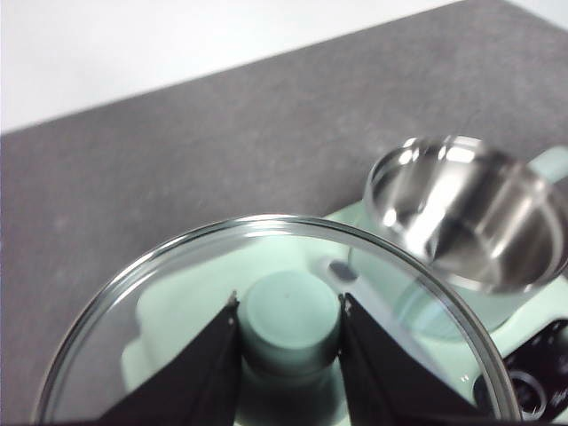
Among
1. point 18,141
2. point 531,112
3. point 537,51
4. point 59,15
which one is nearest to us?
point 59,15

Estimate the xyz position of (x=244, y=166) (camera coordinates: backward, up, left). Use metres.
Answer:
(-0.530, 0.062, 0.061)

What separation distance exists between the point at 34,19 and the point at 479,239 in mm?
559

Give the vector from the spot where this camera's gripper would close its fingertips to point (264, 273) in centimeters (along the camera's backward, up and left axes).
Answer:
(-5.7, 0.3, 1.2)

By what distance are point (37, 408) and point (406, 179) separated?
0.321 meters

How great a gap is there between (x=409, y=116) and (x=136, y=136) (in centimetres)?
39.8

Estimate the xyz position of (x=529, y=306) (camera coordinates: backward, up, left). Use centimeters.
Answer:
(-36.0, -8.3, -21.2)

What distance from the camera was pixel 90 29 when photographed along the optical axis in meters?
0.518

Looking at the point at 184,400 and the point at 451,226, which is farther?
the point at 451,226

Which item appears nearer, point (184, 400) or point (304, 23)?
point (184, 400)

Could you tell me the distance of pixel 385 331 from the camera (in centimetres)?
9.6

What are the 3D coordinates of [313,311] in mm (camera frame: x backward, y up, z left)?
(-109, -27, -6)

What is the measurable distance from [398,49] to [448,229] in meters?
0.449

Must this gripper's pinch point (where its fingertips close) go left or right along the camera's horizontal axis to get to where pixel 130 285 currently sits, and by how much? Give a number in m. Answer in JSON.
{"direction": "left", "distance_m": 0.066}

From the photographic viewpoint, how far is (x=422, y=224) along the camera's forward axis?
0.413 meters

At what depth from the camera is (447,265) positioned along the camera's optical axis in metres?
0.396

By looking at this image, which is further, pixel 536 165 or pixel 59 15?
pixel 59 15

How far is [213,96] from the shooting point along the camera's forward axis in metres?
0.622

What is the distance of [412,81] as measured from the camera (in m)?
0.670

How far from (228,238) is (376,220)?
0.154 metres

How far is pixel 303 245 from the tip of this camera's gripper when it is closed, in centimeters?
6.8

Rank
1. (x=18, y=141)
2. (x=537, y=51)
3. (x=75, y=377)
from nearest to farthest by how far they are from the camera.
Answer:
(x=75, y=377) < (x=18, y=141) < (x=537, y=51)

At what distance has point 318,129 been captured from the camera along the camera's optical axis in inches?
22.99

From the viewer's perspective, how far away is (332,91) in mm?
642

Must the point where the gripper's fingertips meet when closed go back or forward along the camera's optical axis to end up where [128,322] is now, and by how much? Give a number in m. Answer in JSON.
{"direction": "forward", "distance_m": 0.036}

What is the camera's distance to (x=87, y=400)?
141mm

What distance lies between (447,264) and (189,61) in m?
0.479
